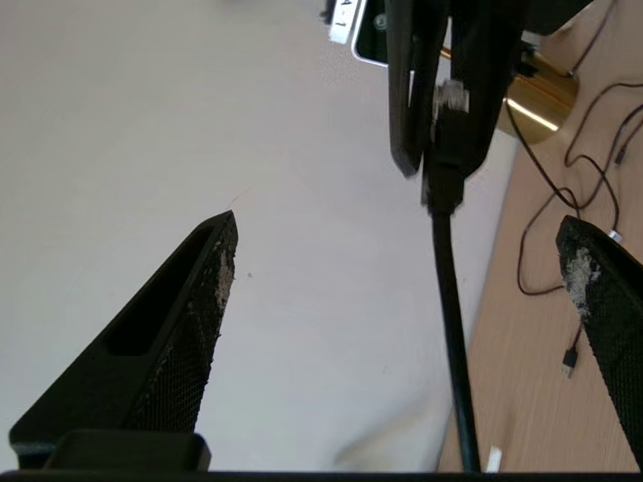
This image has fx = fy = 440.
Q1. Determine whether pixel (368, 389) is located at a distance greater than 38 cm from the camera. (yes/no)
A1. yes

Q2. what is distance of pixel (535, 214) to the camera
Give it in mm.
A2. approximately 580 mm

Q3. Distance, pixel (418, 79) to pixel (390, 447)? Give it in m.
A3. approximately 0.533 m

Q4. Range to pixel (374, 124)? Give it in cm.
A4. approximately 62.2 cm

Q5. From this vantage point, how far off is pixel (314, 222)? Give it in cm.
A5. approximately 58.0 cm

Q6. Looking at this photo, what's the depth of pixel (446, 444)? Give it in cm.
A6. approximately 57.4 cm

